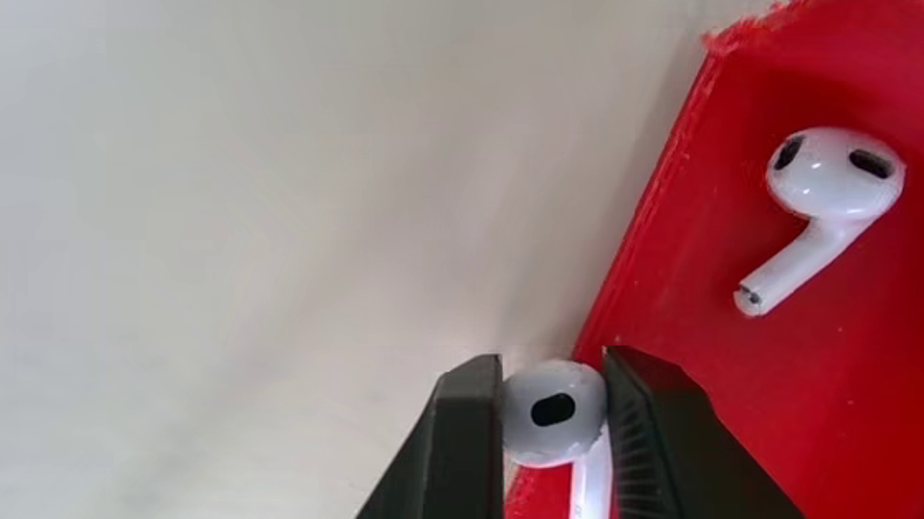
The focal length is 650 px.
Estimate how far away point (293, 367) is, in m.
0.11
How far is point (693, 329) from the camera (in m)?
0.11
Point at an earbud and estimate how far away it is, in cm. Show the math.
Pixel: (835, 177)
Opposite edges: (767, 177), (838, 253)
Apparent span = sqrt((838 - 767)**2 + (253 - 177)**2) = 104 px
Physical span ~ 1.7 cm
Distance from the camera = focal length * physical span / apparent span = 650 * 1.7 / 104 = 10.6 cm
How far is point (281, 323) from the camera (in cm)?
11.1
